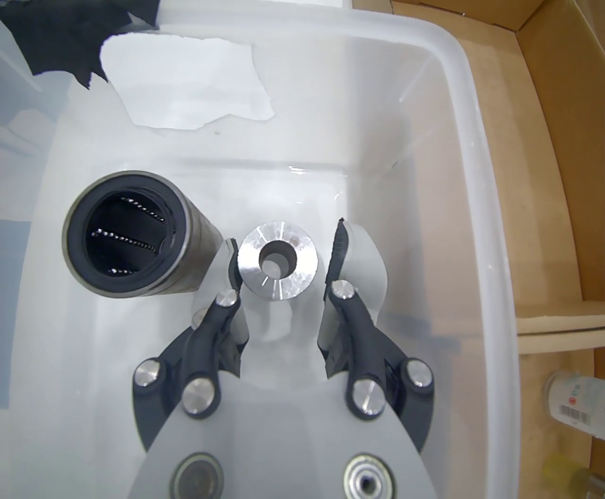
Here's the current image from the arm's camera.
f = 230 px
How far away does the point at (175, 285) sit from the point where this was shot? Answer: Around 99 millimeters
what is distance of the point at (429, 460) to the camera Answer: Around 79 millimeters
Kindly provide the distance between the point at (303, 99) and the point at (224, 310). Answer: Around 106 millimeters
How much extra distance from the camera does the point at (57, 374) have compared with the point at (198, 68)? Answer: Around 39 millimeters
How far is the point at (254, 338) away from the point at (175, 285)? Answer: Around 73 millimeters
